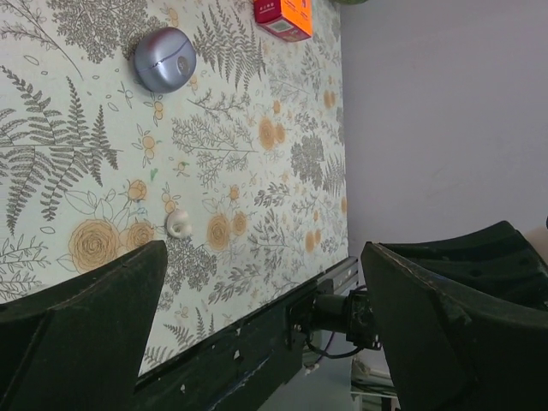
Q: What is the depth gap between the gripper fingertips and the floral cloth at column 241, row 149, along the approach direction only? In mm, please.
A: Approx. 240 mm.
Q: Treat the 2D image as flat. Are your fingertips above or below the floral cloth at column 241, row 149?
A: Below.
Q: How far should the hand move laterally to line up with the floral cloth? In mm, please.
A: 33 mm to the left.
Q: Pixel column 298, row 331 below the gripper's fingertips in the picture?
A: Yes.
